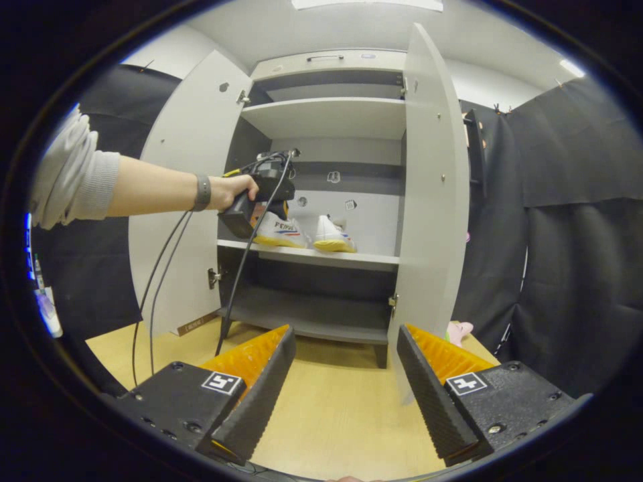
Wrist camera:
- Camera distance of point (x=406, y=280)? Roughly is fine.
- 35 cm
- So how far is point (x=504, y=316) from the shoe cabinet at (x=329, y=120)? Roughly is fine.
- 133 cm
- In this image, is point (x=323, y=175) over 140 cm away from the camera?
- no
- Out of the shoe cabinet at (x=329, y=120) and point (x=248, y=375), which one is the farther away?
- the shoe cabinet at (x=329, y=120)
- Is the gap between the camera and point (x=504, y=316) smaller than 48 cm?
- no
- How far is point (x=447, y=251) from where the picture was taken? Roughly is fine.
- 19 cm
